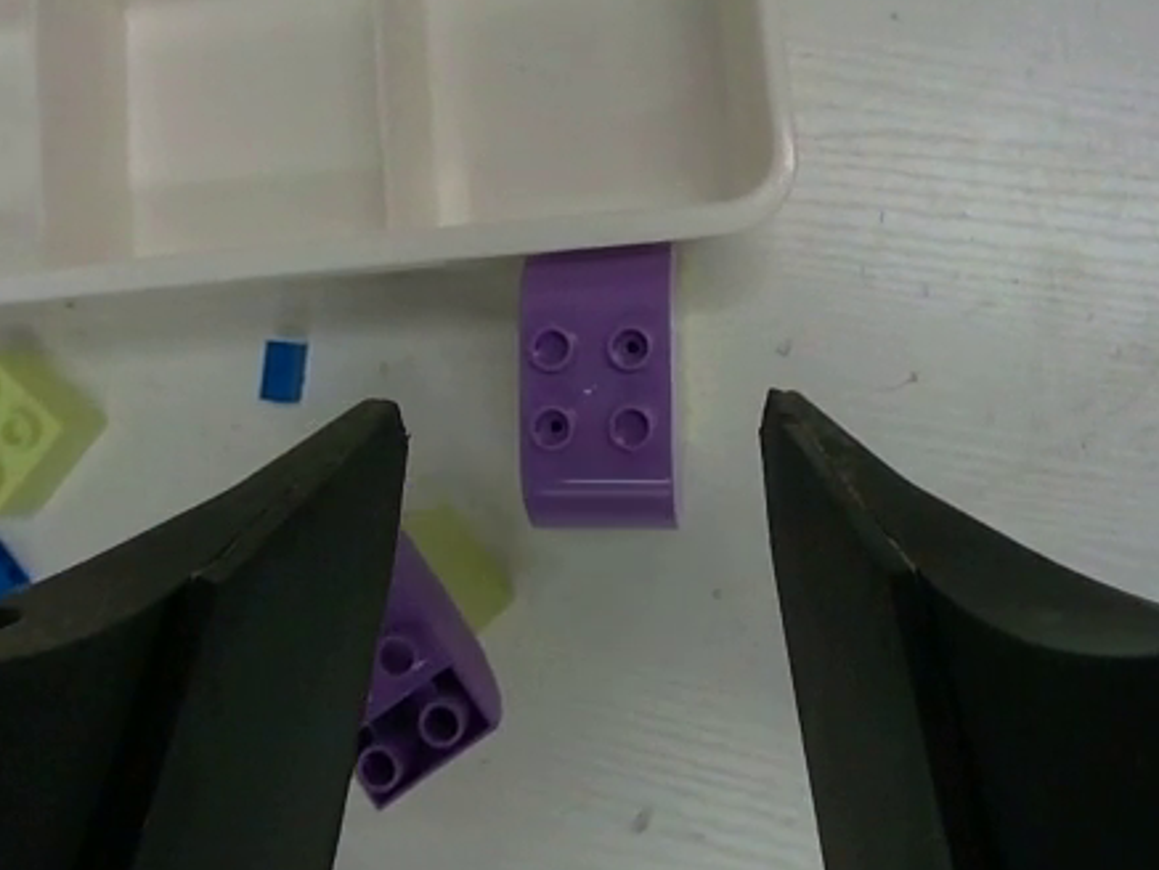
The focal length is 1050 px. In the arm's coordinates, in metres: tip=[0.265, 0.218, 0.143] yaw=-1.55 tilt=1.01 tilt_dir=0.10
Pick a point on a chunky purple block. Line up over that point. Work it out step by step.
Chunky purple block: pixel (598, 303)
Where the gripper would land: (631, 419)
Error right in the image: about -0.007 m
Error up in the image: about 0.023 m
Image right, in the arm's axes = (cos(yaw), sin(yaw)) = (cos(-1.55), sin(-1.55)) = (0.021, -1.000)
Image up, in the arm's axes = (-sin(yaw), cos(yaw)) = (1.000, 0.021)
Move = error right * image right + error up * image up = -0.007 * (0.021, -1.000) + 0.023 * (1.000, 0.021) = (0.023, 0.007) m
Target = tip + move = (0.265, 0.218) + (0.023, 0.007) = (0.288, 0.225) m
Length of the move = sqrt(0.023^2 + 0.007^2) = 0.024 m
Lined up before moving (within 0.02 m)? 0.024 >= 0.02, so no
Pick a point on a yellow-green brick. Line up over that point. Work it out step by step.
Yellow-green brick: pixel (14, 428)
Where the gripper would land: (631, 419)
Error right in the image: about -0.164 m
Error up in the image: about -0.001 m
Image right, in the arm's axes = (cos(yaw), sin(yaw)) = (cos(-1.55), sin(-1.55)) = (0.021, -1.000)
Image up, in the arm's axes = (-sin(yaw), cos(yaw)) = (1.000, 0.021)
Move = error right * image right + error up * image up = -0.164 * (0.021, -1.000) + (-0.001) * (1.000, 0.021) = (-0.004, 0.164) m
Target = tip + move = (0.265, 0.218) + (-0.004, 0.164) = (0.261, 0.382) m
Length of the move = sqrt((-0.004)^2 + 0.164^2) = 0.164 m
Lined up before moving (within 0.02 m)? 0.164 >= 0.02, so no
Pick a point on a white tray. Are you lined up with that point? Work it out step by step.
White tray: pixel (468, 30)
Where the gripper would land: (631, 419)
Error right in the image: about -0.048 m
Error up in the image: about 0.102 m
Image right, in the arm's axes = (cos(yaw), sin(yaw)) = (cos(-1.55), sin(-1.55)) = (0.021, -1.000)
Image up, in the arm's axes = (-sin(yaw), cos(yaw)) = (1.000, 0.021)
Move = error right * image right + error up * image up = -0.048 * (0.021, -1.000) + 0.102 * (1.000, 0.021) = (0.101, 0.050) m
Target = tip + move = (0.265, 0.218) + (0.101, 0.050) = (0.366, 0.268) m
Length of the move = sqrt(0.101^2 + 0.050^2) = 0.113 m
Lined up (within 0.02 m)? 0.113 >= 0.02, so no
